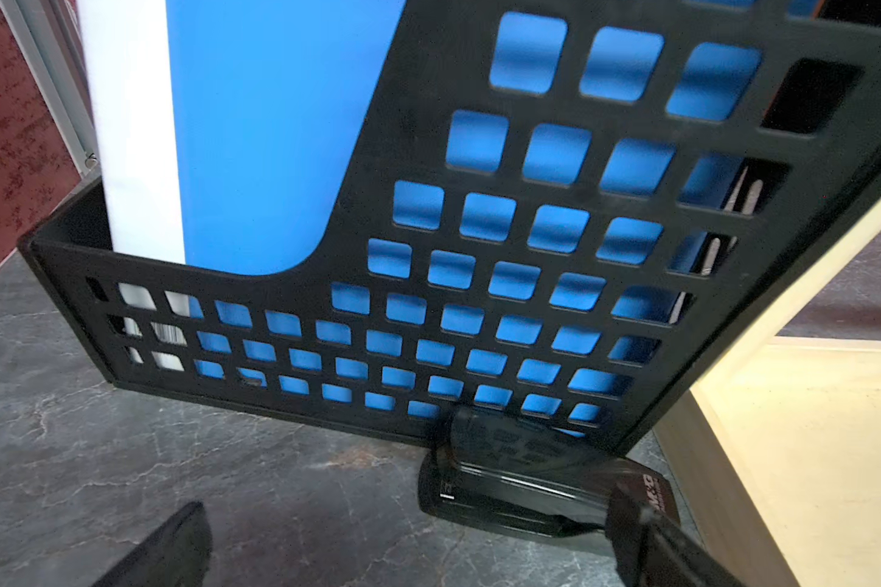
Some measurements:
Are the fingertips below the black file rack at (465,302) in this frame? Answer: Yes
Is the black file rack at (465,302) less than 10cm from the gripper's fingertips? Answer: Yes
